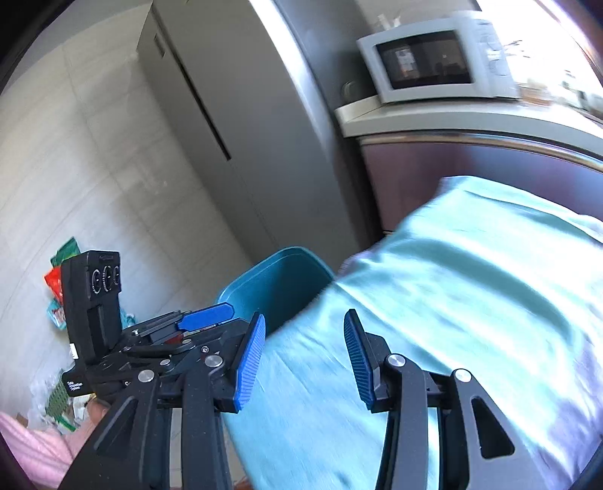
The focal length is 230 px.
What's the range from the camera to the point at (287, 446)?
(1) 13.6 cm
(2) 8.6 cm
(1) 13.6 cm

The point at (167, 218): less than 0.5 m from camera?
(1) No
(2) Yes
(1) No

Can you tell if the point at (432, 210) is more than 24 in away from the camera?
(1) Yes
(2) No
(2) No

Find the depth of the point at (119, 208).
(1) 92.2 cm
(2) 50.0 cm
(1) 92.2 cm

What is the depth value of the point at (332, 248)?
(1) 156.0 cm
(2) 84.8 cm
(2) 84.8 cm

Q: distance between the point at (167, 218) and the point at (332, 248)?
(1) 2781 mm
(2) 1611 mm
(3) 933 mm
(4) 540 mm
(3) 933 mm

